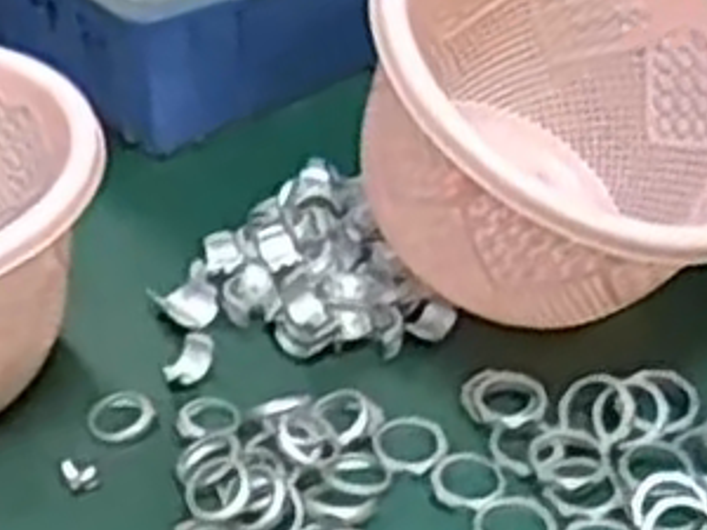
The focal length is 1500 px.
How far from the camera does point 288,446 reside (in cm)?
46.2

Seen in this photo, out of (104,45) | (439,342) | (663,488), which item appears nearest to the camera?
(663,488)

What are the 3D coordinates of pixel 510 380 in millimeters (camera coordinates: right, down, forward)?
(51, 38, 489)

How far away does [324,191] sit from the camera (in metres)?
0.562

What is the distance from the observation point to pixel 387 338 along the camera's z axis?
20.22 inches

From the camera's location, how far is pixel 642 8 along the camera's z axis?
0.545 metres

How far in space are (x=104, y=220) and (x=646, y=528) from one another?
25.3cm

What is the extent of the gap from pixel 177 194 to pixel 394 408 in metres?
0.156

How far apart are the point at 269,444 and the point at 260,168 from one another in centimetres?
17.3

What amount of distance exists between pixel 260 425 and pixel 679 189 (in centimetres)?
17.5

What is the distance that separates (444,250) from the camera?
488 millimetres

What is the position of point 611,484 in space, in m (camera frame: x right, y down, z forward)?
(0.078, 0.066, 0.457)

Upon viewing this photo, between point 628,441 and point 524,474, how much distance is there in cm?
3.5

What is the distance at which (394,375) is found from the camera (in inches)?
20.00

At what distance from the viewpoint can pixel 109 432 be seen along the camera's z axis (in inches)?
19.01

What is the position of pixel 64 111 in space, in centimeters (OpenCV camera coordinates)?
(-9.3, -4.9, 47.9)

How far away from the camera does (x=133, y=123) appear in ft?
2.012

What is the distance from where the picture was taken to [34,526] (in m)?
0.448

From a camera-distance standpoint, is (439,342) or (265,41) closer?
(439,342)

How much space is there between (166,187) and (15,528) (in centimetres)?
19.4

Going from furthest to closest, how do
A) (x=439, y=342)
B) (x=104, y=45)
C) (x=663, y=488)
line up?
(x=104, y=45) → (x=439, y=342) → (x=663, y=488)

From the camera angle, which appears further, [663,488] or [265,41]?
[265,41]
